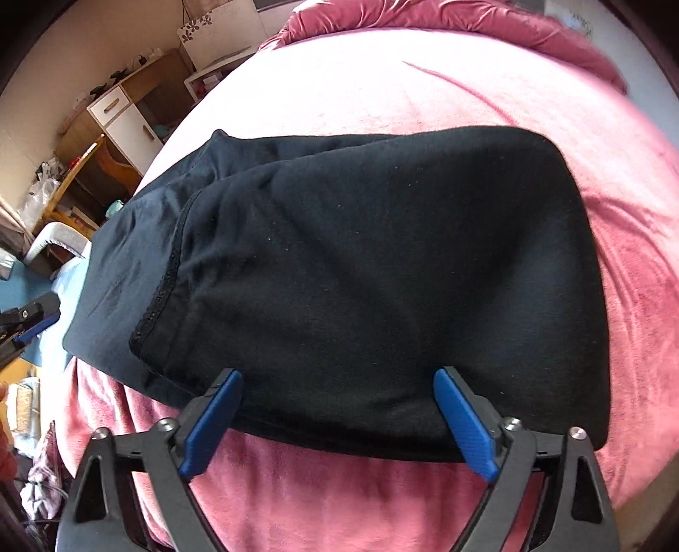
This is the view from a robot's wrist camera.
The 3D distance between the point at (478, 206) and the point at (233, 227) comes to 13.2 centimeters.
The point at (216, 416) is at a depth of 7.9 centimeters.
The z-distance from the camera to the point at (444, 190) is 10.7 centimeters.
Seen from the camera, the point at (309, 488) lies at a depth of 11.8 centimeters.
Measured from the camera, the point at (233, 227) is 14.2 centimeters away.
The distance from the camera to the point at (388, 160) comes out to 11.4 centimeters.
